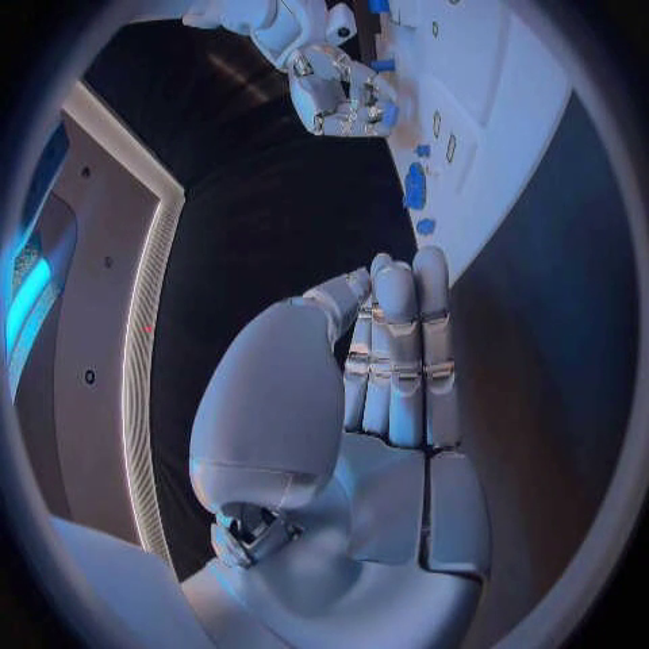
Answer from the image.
**So how far away from us is the spot at (x=407, y=157) in this picture? In inches, please.**
~9.8 inches

**the depth at the spot at (x=221, y=261)? In inches, please.**
~40.4 inches

**From where this photo was taken, how far away is the spot at (x=417, y=173)? In inches, please.**
~8.7 inches

**Along the viewing direction, how far away is the spot at (x=472, y=169)? In inches, please.**
~4.2 inches

**The spot at (x=483, y=377) is how far from the spot at (x=472, y=169)? In inches, please.**
~6.4 inches

**I'm checking: the spot at (x=483, y=377) further than 3 inches from the camera? Answer yes or no.**
yes

**How far is it from the spot at (x=410, y=157) over to the spot at (x=191, y=199)? In inches, please.**
~85.0 inches

